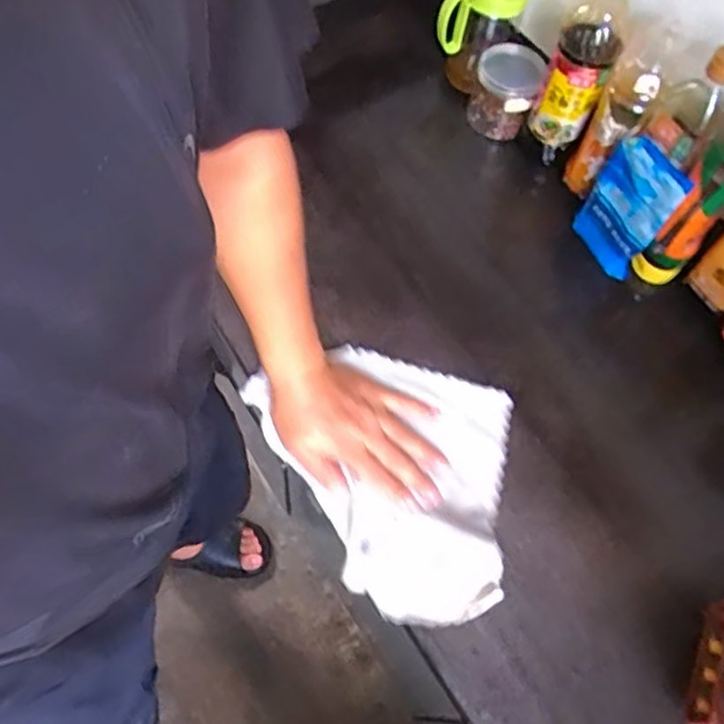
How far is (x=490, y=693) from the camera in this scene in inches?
22.93

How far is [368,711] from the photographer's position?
4.089ft

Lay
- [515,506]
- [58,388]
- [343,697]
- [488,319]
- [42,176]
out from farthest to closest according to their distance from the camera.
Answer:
[343,697] > [488,319] > [515,506] > [58,388] > [42,176]

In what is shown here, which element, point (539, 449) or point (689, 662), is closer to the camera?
point (689, 662)

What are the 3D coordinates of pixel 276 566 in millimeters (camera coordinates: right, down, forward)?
(-172, 412, 1357)

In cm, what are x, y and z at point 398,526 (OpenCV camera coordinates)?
(3.5, 15.5, 63.5)

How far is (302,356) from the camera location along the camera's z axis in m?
0.635

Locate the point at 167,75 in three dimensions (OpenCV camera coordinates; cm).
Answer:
(-8.0, -11.7, 27.5)

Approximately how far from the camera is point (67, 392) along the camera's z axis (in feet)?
0.947

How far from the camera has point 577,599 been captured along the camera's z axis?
2.077 feet

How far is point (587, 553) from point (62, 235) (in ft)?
1.880

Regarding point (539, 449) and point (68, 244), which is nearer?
point (68, 244)

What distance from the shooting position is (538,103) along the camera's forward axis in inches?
32.21

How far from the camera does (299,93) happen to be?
1.418 ft

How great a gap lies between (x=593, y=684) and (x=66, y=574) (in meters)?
0.464

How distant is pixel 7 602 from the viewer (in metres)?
0.338

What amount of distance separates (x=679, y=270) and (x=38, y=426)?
2.352ft

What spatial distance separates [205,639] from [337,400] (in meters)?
0.863

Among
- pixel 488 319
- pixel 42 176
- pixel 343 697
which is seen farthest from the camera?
pixel 343 697

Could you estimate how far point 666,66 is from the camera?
68.7 cm

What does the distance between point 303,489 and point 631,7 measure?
104.7 cm

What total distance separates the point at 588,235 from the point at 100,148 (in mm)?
677
